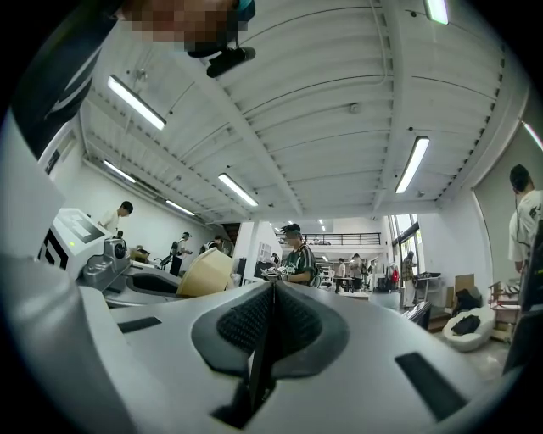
The surface at (x=349, y=141) is at a depth of one hundred seventy-one centimetres.
The scene depth at the surface at (x=215, y=192) is three hundred sixty-nine centimetres.
The surface at (x=268, y=147) is at a depth of two hundred thirteen centimetres.
The scene depth at the surface at (x=341, y=182) is two hundred sixty-two centimetres.
From where the picture was taken, the surface at (x=338, y=116) is about one hundred thirty-nine centimetres away.
